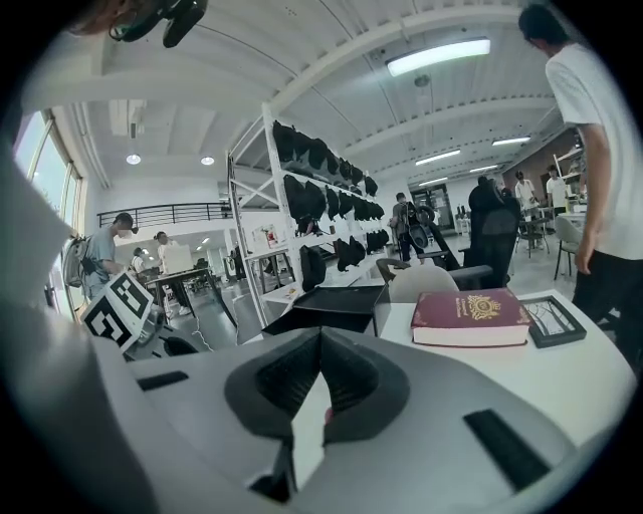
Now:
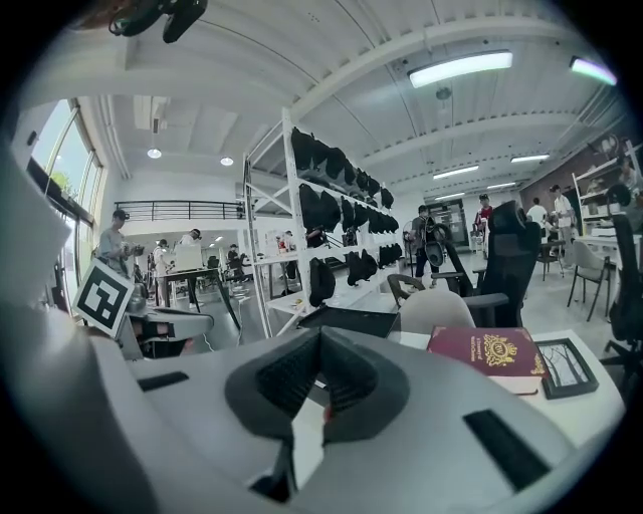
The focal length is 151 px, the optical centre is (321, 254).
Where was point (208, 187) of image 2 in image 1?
[190, 188]
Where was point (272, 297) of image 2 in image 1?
[265, 292]
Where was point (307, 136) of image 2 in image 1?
[289, 128]
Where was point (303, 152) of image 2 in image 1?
[285, 144]
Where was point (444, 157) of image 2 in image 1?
[426, 143]
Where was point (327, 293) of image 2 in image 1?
[318, 278]
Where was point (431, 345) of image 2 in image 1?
[418, 309]
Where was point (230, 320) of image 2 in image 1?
[226, 319]
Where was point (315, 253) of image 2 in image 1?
[305, 241]
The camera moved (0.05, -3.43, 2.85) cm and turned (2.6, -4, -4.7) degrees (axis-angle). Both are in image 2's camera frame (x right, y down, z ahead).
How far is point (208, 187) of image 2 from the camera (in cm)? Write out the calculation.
Match in image 1: (190, 188)
Lens distortion: too large to triangulate
Depth ≈ 465.4 cm
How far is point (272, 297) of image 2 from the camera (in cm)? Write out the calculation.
Match in image 1: (265, 292)
Lens distortion: small
With the camera's turn undone = (265, 292) rotated by (-2.6, 4, 4.7) degrees = (273, 294)
Disparity in y = 294 - 297 = -3 px, too small to triangulate
Depth ≈ 260.8 cm
